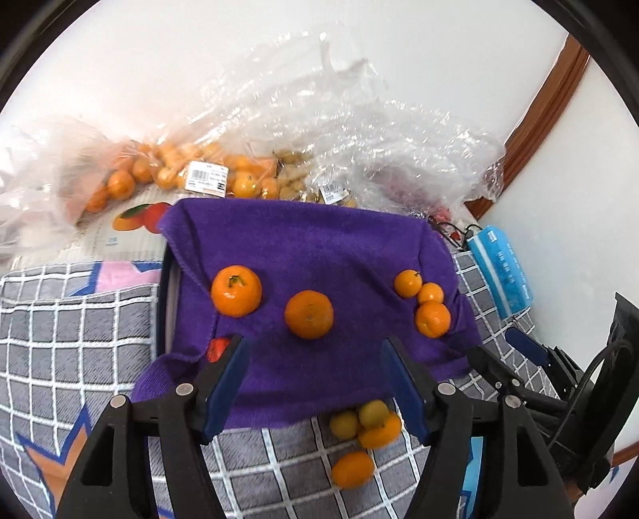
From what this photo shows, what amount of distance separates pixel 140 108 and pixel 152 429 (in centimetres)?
37.6

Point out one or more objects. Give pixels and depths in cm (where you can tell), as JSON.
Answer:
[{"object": "purple towel", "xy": [311, 247], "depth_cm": 27.4}, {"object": "blue tissue pack", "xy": [501, 267], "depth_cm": 31.7}, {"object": "small red fruit", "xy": [218, 348]}]

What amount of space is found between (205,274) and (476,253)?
1.347ft

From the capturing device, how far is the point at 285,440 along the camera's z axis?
0.543 ft

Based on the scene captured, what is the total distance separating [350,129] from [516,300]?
1.166 feet

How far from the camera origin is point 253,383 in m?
0.180

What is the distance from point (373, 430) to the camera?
16.9 cm

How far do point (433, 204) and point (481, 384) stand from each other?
262 mm

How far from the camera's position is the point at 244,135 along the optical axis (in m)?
0.251

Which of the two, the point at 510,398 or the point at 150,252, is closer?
the point at 510,398

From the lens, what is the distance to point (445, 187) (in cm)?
28.5

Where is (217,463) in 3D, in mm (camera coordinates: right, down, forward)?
(-75, 143, 138)

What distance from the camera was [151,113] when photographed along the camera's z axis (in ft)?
0.747

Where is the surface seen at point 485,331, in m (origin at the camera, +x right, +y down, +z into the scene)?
(0.252, 0.080, 0.295)

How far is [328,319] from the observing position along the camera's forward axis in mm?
205

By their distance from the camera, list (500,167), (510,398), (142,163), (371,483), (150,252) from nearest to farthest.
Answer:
(510,398) → (371,483) → (150,252) → (142,163) → (500,167)

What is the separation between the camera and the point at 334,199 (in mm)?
298

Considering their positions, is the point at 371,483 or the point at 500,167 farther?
the point at 500,167
